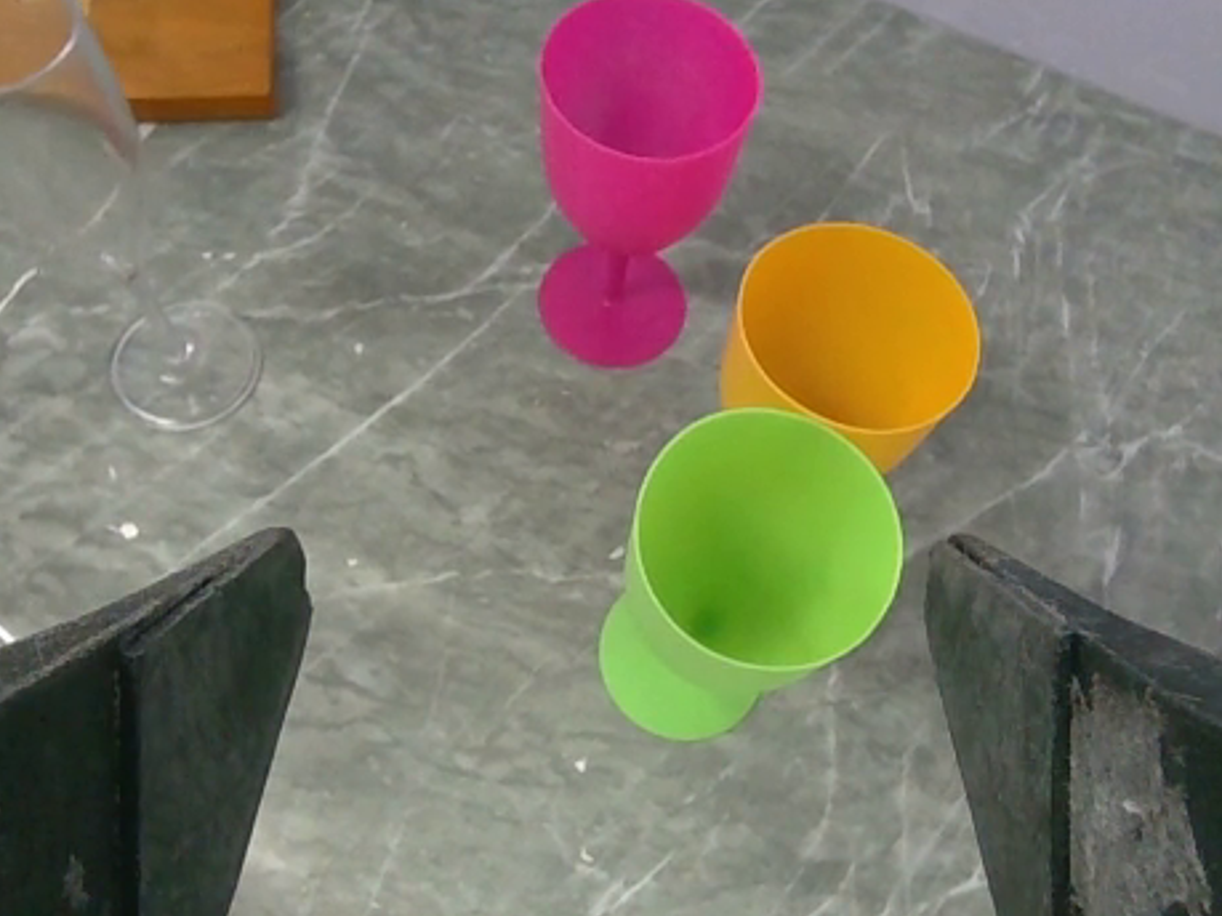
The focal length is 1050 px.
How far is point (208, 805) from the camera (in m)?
0.113
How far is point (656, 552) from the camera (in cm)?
35.9
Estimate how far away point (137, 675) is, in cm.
9.6
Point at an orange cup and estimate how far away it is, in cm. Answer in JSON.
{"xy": [853, 326], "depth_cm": 39.9}
